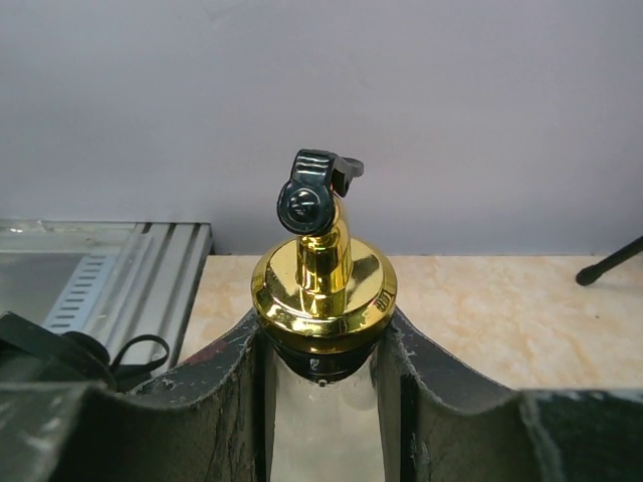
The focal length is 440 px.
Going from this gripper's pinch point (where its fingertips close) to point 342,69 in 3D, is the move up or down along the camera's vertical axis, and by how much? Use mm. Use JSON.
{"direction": "up", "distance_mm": 190}

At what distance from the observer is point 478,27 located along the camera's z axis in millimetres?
402

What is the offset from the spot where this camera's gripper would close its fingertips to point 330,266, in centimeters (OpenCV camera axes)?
(-0.1, -1.6, -4.7)

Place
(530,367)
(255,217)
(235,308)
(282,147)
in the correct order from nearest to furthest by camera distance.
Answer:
(530,367) < (235,308) < (282,147) < (255,217)

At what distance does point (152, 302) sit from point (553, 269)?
1.459ft

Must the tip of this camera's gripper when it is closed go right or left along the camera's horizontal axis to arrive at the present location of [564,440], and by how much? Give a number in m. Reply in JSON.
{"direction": "right", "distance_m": 0.016}

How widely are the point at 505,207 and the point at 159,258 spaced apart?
0.421 m

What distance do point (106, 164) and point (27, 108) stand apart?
87 millimetres

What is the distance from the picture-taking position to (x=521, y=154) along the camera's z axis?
488 mm

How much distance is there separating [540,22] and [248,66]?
0.281 meters

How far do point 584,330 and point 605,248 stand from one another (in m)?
0.215

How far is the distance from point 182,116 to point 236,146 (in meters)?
0.062

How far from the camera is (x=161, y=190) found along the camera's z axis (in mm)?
513

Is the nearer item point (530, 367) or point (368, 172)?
point (530, 367)

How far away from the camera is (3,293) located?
0.454 m

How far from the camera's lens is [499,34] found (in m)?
0.406

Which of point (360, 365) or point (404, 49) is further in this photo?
point (404, 49)

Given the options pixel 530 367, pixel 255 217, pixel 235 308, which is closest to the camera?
pixel 530 367

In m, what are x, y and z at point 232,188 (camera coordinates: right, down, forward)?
(-0.103, -0.061, 0.513)

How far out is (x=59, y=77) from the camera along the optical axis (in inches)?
17.01

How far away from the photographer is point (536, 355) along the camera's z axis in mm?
398

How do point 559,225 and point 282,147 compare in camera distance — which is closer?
point 282,147

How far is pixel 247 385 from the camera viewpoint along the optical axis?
0.086m

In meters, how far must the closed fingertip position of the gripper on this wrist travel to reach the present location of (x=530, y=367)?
0.321

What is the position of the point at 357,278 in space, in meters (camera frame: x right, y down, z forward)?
(0.009, 0.010, 0.113)

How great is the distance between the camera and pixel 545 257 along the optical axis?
1.671ft

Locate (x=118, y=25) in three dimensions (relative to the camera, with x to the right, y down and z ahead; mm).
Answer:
(-185, -196, 403)
